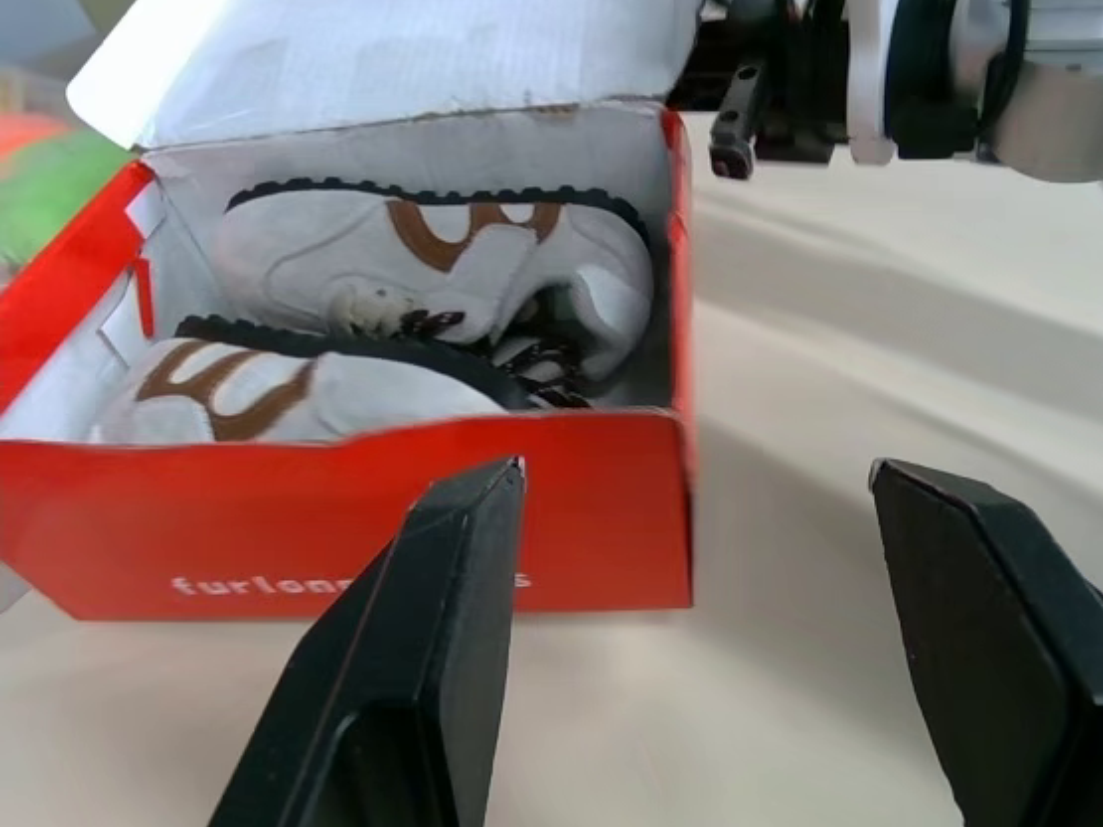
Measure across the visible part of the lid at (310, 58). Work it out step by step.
Actual size: about 20.9 cm
Opposite edges: (92, 58), (686, 58)
Apparent size = 686 - 92 = 594 px
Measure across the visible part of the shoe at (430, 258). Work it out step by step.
Actual size: about 15.5 cm
Opposite edges: (221, 223), (650, 296)
Apparent size = sqrt((650 - 221)^2 + (296 - 223)^2) = 435 px
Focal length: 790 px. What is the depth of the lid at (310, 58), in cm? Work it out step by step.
Depth = focal length * actual size / apparent size = 790 * 20.9 / 594 = 27.8 cm
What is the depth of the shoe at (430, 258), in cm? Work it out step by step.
Depth = focal length * actual size / apparent size = 790 * 15.5 / 435 = 28.1 cm
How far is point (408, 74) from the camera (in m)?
0.28
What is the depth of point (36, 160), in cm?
34.3
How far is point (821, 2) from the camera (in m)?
0.23
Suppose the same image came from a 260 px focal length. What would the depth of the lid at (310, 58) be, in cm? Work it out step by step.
Depth = focal length * actual size / apparent size = 260 * 20.9 / 594 = 9.1 cm
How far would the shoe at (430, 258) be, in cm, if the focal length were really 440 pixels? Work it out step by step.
Depth = focal length * actual size / apparent size = 440 * 15.5 / 435 = 15.7 cm
